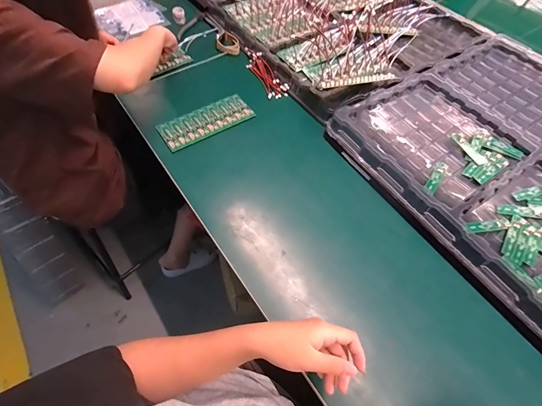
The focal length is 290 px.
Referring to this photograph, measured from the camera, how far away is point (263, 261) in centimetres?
46.3

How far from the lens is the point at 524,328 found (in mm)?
423

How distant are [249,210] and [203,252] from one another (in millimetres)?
707

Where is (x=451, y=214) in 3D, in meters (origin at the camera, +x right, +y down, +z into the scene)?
(0.284, 0.020, 0.467)

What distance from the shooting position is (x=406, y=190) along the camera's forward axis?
0.498 m

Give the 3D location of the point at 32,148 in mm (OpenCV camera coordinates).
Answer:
(-466, -105, 561)

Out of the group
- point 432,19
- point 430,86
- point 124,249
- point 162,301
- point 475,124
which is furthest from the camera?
point 162,301

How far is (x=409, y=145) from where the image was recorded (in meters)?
0.576

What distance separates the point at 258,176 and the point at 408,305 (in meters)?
0.332

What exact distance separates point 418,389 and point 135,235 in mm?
857

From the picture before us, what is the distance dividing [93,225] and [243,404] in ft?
2.064

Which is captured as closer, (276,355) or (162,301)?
(276,355)

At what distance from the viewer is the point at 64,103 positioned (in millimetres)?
487

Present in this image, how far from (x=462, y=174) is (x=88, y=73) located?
64.8 centimetres

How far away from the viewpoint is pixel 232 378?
0.454 metres

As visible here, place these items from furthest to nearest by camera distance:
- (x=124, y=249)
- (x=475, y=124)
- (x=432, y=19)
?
1. (x=124, y=249)
2. (x=432, y=19)
3. (x=475, y=124)

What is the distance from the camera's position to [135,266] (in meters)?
1.027

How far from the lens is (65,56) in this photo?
1.444 ft

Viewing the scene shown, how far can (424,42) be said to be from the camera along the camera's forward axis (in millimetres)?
820

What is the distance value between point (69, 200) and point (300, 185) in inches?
21.70

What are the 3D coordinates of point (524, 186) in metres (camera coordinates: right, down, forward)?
(0.443, -0.027, 0.526)

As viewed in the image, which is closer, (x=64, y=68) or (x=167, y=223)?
(x=64, y=68)

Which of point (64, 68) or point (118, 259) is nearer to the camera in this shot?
point (64, 68)
